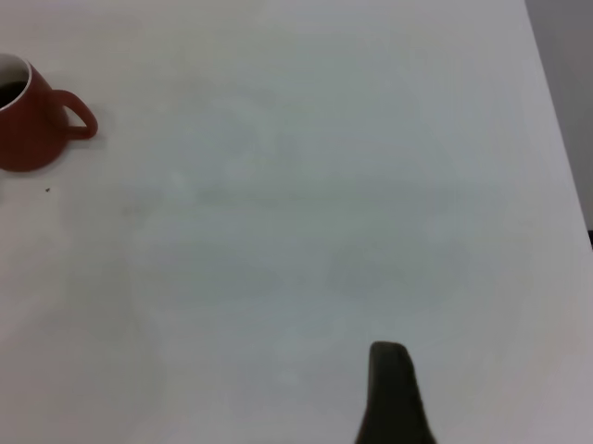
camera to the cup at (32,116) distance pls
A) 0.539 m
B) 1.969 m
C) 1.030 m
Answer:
A
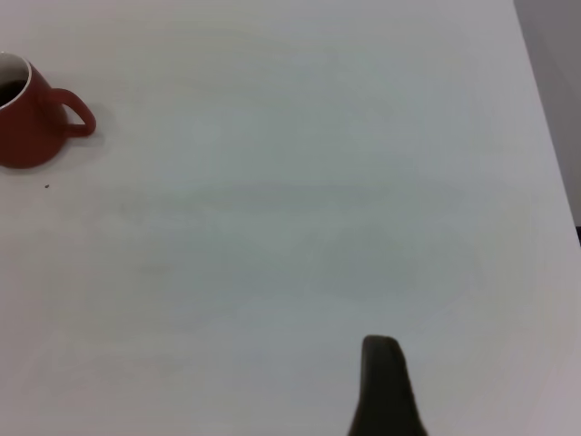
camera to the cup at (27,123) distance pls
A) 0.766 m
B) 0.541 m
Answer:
B
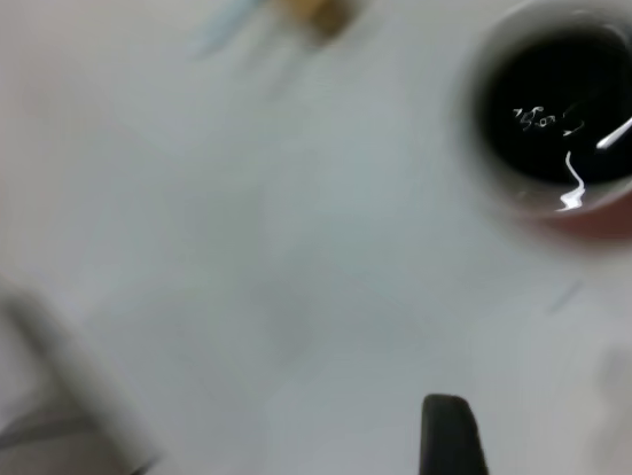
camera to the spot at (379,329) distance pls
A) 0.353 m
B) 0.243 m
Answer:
A
